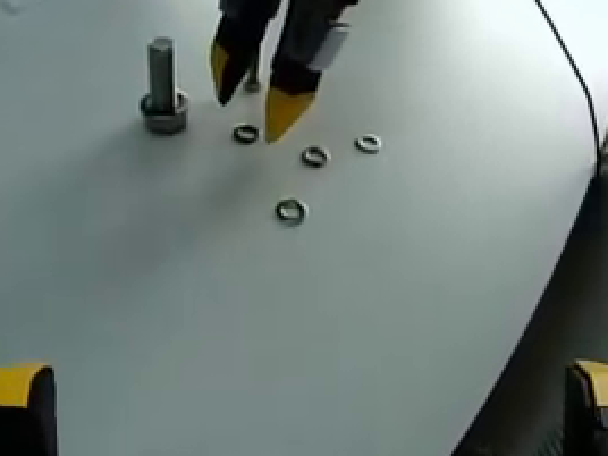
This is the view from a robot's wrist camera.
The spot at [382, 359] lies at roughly 23.8 cm from the camera.
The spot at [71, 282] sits 23.7 cm from the camera.
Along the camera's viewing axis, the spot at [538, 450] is 20.8 cm out.
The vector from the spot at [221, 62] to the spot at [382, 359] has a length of 21.8 cm.
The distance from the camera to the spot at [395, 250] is 28.6 cm.
